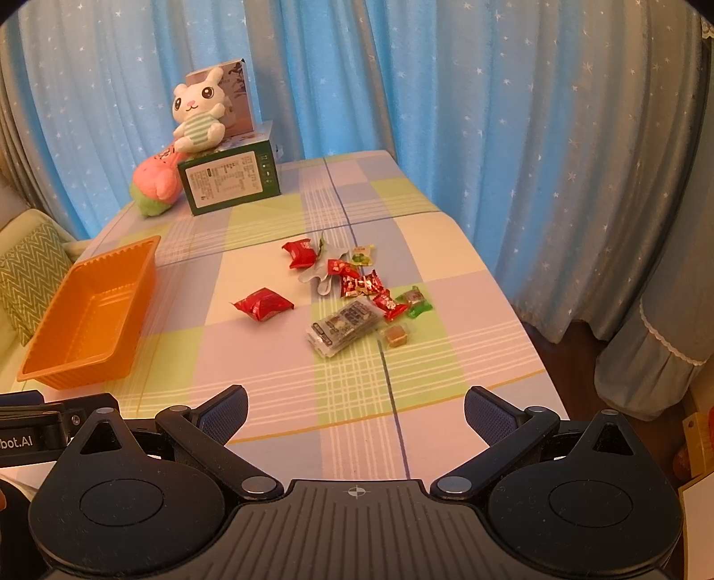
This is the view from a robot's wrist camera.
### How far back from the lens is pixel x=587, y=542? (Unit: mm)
35

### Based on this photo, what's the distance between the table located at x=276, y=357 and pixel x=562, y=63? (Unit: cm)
100.8

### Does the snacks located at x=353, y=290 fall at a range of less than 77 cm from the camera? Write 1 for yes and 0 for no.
1

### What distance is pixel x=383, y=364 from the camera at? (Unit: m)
0.348

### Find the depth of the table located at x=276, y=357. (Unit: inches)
14.5

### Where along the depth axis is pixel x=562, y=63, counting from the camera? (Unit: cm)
59.7

